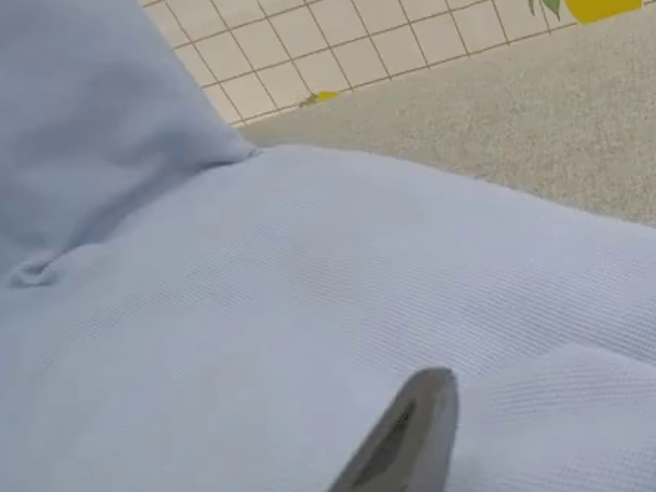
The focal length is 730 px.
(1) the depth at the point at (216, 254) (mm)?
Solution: 221 mm
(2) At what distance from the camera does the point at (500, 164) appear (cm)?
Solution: 23.0 cm
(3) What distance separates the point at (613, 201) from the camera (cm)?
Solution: 18.4 cm
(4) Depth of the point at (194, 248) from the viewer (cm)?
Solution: 22.9 cm
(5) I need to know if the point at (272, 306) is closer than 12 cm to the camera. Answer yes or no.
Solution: No
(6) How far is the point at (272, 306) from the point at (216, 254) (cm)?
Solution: 3.7 cm
